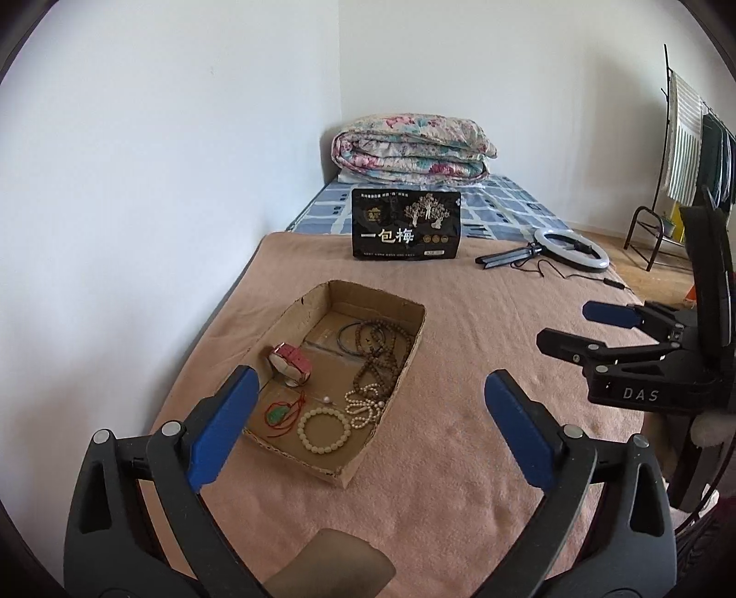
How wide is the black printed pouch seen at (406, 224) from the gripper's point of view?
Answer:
15.1 centimeters
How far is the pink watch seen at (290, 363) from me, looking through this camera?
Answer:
31.6 centimeters
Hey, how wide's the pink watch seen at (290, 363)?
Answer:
5.9 centimeters
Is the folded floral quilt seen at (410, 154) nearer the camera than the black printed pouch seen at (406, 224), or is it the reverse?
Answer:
the black printed pouch
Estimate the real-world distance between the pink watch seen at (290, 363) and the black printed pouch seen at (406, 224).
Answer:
38.3 centimeters
